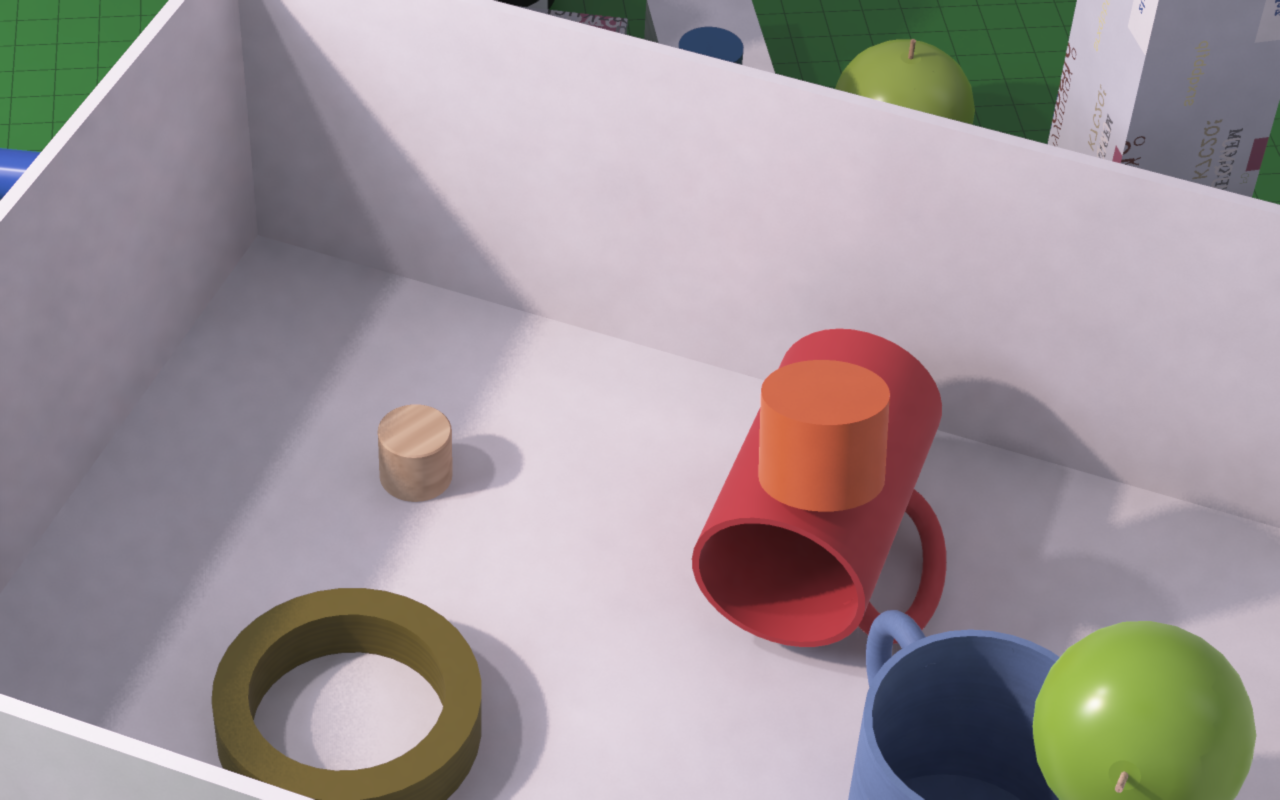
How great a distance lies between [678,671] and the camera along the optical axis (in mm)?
1031

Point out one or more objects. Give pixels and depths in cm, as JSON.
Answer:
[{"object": "mug", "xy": [792, 568], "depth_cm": 105.3}]

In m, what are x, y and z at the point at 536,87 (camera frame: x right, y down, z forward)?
(-0.044, -0.132, 1.080)

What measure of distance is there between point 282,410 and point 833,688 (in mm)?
277

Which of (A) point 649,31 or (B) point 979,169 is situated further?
(A) point 649,31

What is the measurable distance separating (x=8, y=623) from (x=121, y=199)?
0.179 metres

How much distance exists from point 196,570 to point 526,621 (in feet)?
0.456

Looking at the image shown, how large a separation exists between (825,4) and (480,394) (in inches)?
13.61

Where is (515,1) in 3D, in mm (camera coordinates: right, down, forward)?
(-64, -204, 1306)

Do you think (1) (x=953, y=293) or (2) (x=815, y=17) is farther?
(2) (x=815, y=17)

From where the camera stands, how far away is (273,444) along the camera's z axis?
1109mm

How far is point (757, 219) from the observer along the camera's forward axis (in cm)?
108.6

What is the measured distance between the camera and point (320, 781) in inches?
37.66

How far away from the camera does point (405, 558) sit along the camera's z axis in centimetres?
106.7

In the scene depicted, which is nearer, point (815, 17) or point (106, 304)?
point (106, 304)

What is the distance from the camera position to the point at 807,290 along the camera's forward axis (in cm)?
110.4

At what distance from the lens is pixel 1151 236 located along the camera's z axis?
101.9cm

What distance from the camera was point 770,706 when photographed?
1.021m
